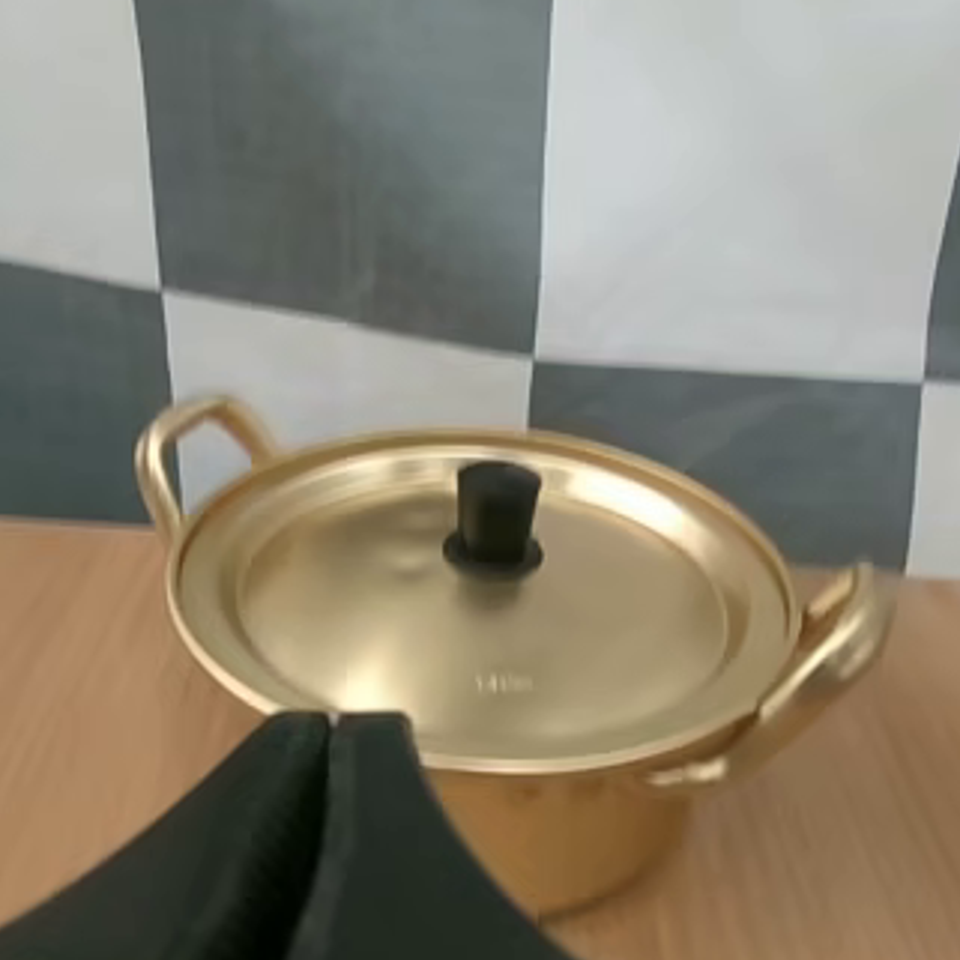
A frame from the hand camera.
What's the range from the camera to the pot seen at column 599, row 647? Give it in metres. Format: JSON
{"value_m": 0.279}
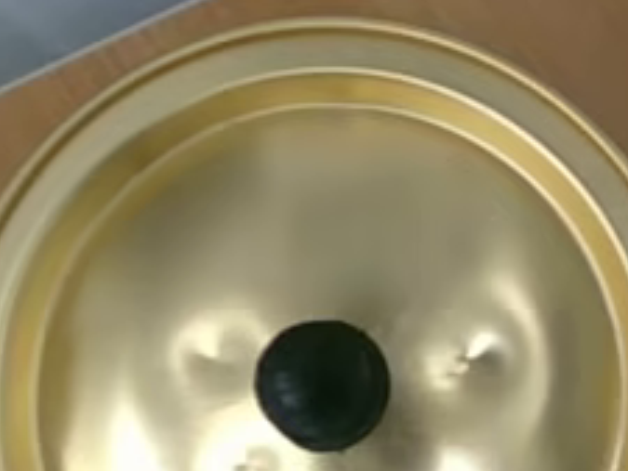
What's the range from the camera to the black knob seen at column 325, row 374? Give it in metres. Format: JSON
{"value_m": 0.233}
